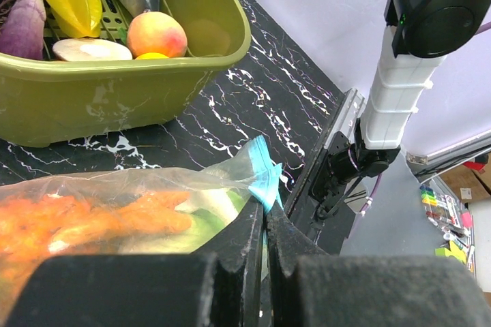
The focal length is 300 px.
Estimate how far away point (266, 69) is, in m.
0.599
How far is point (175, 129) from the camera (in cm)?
42.4
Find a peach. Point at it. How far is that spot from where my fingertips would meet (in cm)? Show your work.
Where the fingertips would meet: at (264, 203), depth ≈ 14.9 cm
Peach: at (155, 33), depth ≈ 35.5 cm
Ahead = object depth - fingertip depth = 35.5 - 14.9 = 20.6 cm
Right of the fingertips ≈ -13.4 cm
Down from the fingertips ≈ -18.0 cm
Distance = √(ahead² + right² + down²) = √(20.6² + (-13.4)² + (-18.0)²) = 30.5 cm
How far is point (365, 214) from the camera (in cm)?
60.8
